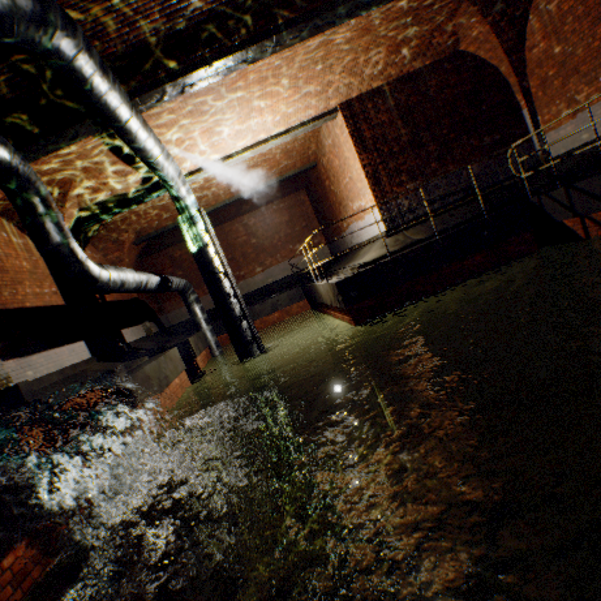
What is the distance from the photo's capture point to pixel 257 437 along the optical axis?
51.6 ft

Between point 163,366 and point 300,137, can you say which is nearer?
point 163,366

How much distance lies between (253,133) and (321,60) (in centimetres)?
264

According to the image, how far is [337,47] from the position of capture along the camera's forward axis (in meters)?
9.88

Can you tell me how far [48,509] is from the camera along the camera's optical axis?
405 cm

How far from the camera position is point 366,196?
514 inches

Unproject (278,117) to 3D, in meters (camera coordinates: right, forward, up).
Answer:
(-0.64, 11.75, 4.86)

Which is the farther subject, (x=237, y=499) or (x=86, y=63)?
(x=237, y=499)

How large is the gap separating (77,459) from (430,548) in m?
6.51

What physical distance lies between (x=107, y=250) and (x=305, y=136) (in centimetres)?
858

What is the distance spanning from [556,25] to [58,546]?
14440 mm

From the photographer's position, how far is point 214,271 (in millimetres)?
12113

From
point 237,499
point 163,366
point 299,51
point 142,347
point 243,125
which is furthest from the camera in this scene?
point 142,347

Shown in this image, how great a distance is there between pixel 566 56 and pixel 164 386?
1248 cm

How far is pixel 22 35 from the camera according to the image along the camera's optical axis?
4616mm

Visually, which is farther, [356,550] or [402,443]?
[402,443]

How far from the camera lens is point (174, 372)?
10.5m

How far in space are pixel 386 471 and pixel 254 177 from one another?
11731 millimetres

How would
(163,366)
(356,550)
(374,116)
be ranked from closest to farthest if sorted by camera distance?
(356,550) → (163,366) → (374,116)

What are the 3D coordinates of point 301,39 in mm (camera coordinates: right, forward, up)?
(-8, 7890, 4576)

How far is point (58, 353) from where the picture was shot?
989 cm

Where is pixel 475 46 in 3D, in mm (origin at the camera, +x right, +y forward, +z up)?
(4694, 12371, 6823)

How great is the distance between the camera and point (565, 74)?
37.2ft
